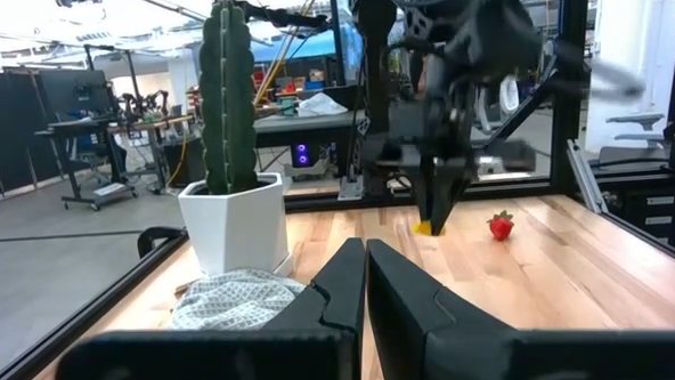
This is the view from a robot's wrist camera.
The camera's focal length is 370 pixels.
i need the depth for the strawberry seen at <501, 225> 56.6 cm
From this vantage point, how far off is pixel <7, 94>? 346.1 cm
does pixel <90, 312> sit further than 20 cm away from the lens yes
I want to know how far pixel <628, 248> is from the camera. 50.5 cm
What depth would a depth sensor at the camera report for pixel <320, 31>? 123.2 cm
please estimate depth for pixel <186, 162> 350.5 cm
